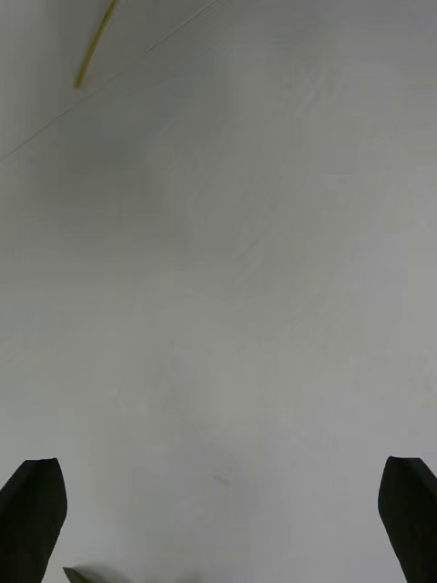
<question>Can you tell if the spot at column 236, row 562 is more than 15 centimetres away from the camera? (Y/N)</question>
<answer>Y</answer>
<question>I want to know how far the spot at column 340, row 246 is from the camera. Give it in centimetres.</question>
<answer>Looks like 21.7 centimetres.</answer>
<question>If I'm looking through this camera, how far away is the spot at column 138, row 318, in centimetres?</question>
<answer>The depth is 25.0 centimetres.</answer>
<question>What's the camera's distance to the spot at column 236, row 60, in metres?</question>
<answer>I'd say 0.202 metres.</answer>
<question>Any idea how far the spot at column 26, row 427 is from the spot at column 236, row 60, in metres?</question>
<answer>About 0.307 metres, straight-line.</answer>
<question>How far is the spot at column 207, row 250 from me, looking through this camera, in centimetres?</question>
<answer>Estimated at 23.1 centimetres.</answer>
